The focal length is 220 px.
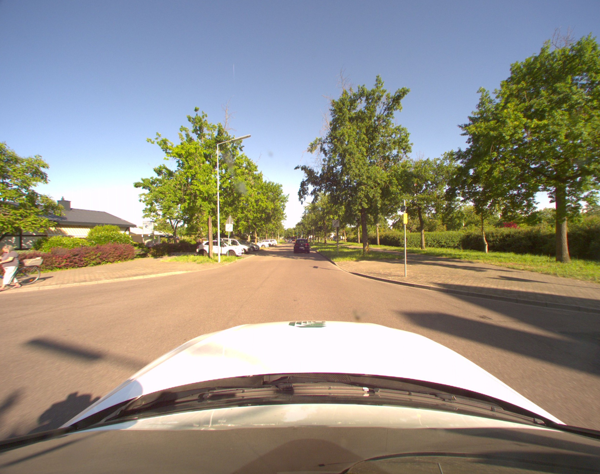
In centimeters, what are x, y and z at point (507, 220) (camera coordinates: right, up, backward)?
(1192, 87, -1313)

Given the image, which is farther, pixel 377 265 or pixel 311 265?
pixel 311 265

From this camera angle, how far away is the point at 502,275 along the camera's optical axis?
28.0 feet

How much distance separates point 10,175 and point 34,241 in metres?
7.52

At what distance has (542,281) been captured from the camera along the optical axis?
291 inches

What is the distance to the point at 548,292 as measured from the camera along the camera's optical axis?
616cm

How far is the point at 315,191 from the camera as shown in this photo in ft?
64.5

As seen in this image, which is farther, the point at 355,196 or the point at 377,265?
the point at 355,196

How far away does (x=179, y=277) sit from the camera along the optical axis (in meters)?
10.1

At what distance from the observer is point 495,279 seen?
789 centimetres

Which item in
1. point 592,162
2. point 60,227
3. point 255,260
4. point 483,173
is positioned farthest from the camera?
point 60,227

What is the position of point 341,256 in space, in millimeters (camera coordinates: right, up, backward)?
(2796, -1529, -16900)

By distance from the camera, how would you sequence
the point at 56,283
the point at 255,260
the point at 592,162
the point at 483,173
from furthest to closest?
the point at 255,260 → the point at 483,173 → the point at 56,283 → the point at 592,162

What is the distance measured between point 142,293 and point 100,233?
1859 centimetres

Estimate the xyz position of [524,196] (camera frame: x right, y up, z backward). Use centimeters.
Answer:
(1080, 188, -1098)

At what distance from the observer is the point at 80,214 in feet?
73.3

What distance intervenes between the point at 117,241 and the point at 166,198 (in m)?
7.82

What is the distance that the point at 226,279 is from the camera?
29.6 feet

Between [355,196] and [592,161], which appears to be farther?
[355,196]

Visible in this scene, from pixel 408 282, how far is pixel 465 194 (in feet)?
29.8

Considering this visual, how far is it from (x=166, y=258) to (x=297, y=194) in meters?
12.4

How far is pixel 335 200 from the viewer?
1781 cm

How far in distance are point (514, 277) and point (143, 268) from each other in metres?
17.5
